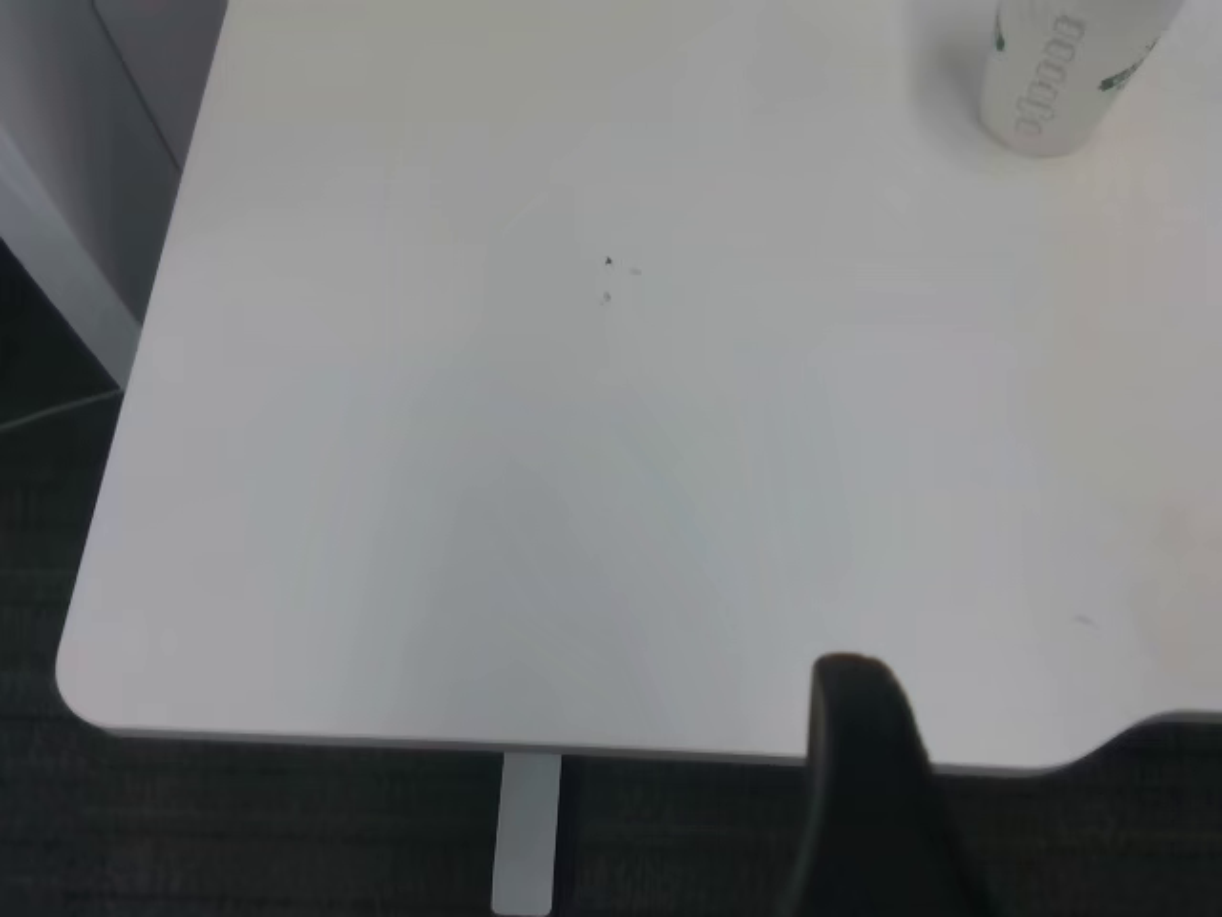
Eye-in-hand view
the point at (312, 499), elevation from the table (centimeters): 0.0
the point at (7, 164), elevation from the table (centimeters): 4.4
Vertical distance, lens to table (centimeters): 48.3
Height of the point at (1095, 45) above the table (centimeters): 8.0
